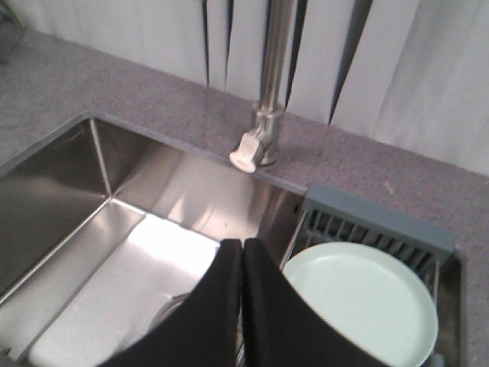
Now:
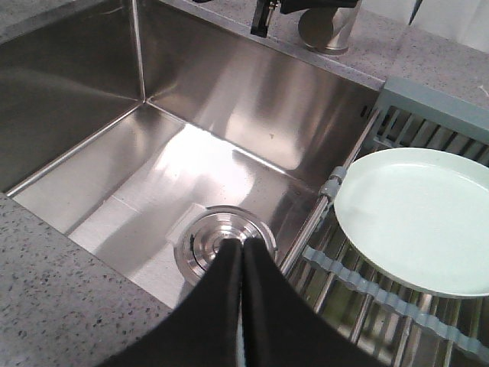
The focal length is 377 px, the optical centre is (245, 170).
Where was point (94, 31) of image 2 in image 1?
[60, 155]
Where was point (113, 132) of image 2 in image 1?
[82, 231]
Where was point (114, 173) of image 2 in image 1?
[85, 274]
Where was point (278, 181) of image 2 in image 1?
hidden
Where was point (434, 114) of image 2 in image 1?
[348, 215]
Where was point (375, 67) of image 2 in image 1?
[300, 174]
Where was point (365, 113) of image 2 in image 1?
[297, 210]
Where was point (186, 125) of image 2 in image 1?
[147, 215]
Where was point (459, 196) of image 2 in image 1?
[372, 286]
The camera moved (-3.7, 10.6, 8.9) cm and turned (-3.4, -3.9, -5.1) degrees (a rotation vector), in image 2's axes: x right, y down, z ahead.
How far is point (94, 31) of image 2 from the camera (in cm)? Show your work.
Same point in image 1: (60, 155)
Lens distortion: small
Without the rotation = (60, 155) rotated by (3.4, 3.9, 5.1) degrees = (93, 118)
Shift in y = 118 - 31 = 87 px
Pixels from centre = 118 - 170 = -52 px
Depth = (focal length * move down - pixels from centre * move ahead) / shift = (377 * 10.6 - (-52) * 8.9) / 87 = (3996.2 - (-462.8)) / 87 = 4459 / 87 = 51.3 cm
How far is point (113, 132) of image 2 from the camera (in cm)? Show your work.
Same point in image 1: (82, 231)
Lens distortion: small
Without the rotation = (82, 231) rotated by (3.4, 3.9, 5.1) degrees = (109, 194)
Shift in y = 194 - 132 = 62 px
Pixels from centre = 194 - 170 = 24 px
Depth = (focal length * move down - pixels from centre * move ahead) / shift = (377 * 10.6 - 24 * 8.9) / 62 = (3996.2 - 213.6) / 62 = 3782.6 / 62 = 61.0 cm
